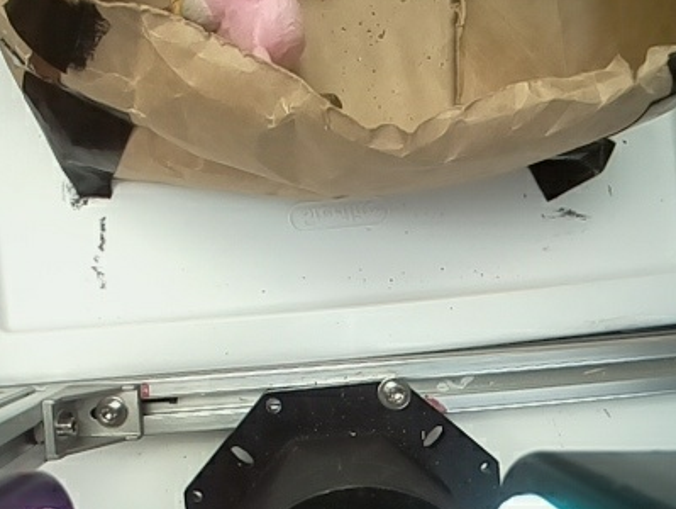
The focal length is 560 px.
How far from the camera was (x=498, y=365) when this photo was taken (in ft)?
0.94

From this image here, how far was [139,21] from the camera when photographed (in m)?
0.15

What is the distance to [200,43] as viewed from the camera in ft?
0.49

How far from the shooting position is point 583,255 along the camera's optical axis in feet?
0.96

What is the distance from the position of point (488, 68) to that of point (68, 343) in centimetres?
24.9

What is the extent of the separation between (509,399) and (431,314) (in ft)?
0.20

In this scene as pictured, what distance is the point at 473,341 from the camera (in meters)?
0.28

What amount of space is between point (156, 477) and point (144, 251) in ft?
0.39

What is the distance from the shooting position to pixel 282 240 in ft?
0.93

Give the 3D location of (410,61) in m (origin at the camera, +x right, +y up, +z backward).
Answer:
(0.036, 0.096, -0.292)

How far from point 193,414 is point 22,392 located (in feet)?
0.28

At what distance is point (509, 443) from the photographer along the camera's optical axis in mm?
289

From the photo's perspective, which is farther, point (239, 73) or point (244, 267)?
point (244, 267)

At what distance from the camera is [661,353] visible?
29.5cm

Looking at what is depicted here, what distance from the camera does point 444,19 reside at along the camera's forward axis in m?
0.29

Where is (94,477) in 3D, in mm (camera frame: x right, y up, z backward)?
(-128, -117, -274)

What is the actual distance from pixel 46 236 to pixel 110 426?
0.336 feet

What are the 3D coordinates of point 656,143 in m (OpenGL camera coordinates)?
(0.162, 0.057, -0.301)

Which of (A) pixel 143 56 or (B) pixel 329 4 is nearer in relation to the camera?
(A) pixel 143 56

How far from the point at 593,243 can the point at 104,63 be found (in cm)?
24.2
